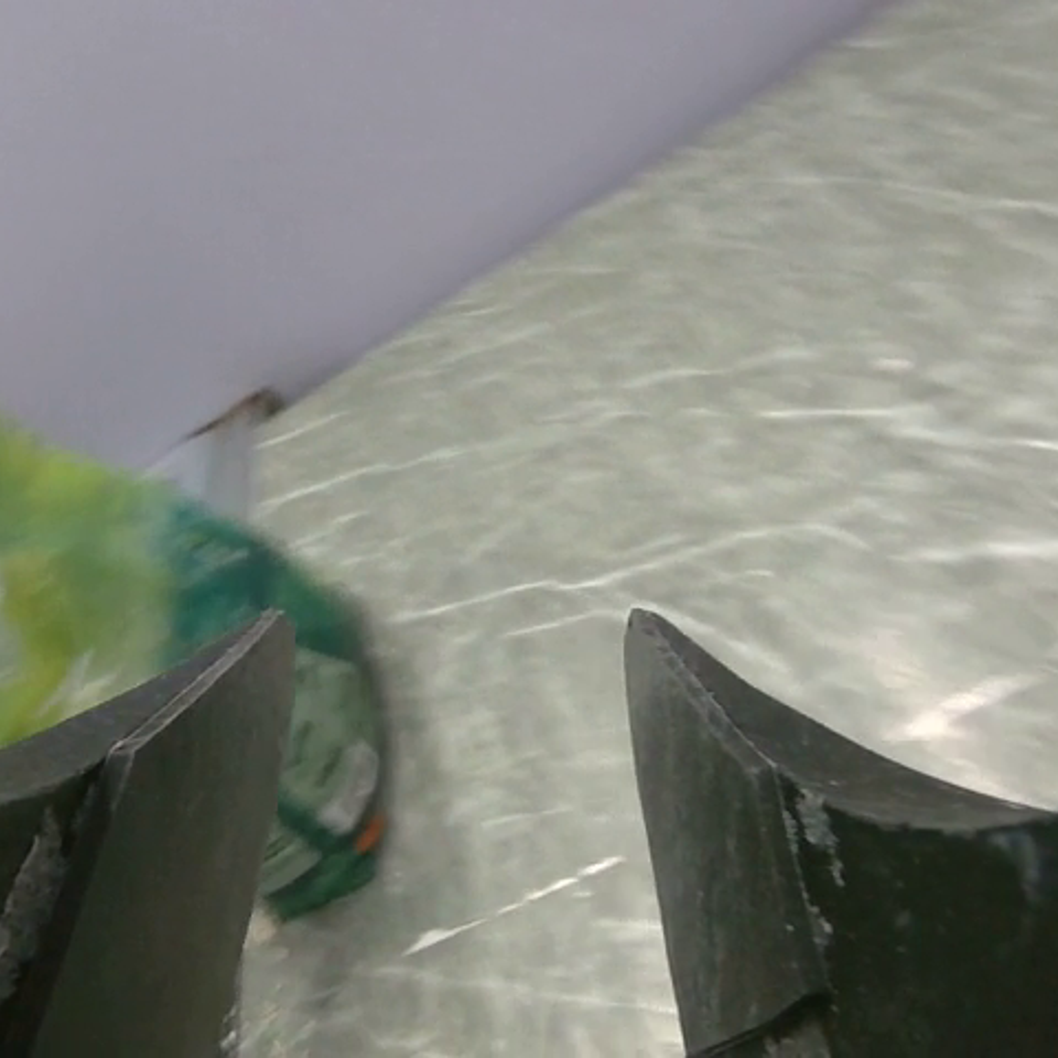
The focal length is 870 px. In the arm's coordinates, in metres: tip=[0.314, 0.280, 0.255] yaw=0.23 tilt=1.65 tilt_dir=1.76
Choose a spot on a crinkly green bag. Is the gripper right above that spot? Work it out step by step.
Crinkly green bag: at (126, 574)
Going straight down, the gripper lands at: (821, 1006)
Offset right in the picture ≈ -0.224 m
Offset up in the picture ≈ 0.166 m
Picture right, in the arm's axes = (cos(yaw), sin(yaw)) = (cos(0.23), sin(0.23)) = (0.974, 0.228)
Picture up, in the arm's axes = (-sin(yaw), cos(yaw)) = (-0.228, 0.974)
Move = offset right * picture right + offset up * picture up = -0.224 * (0.974, 0.228) + 0.166 * (-0.228, 0.974) = (-0.256, 0.111) m
Goal = tip + move = (0.314, 0.280) + (-0.256, 0.111) = (0.058, 0.391) m
Length of the move = sqrt((-0.256)^2 + 0.111^2) = 0.279 m
Lined up (within 0.02 m)? 0.279 >= 0.02, so no
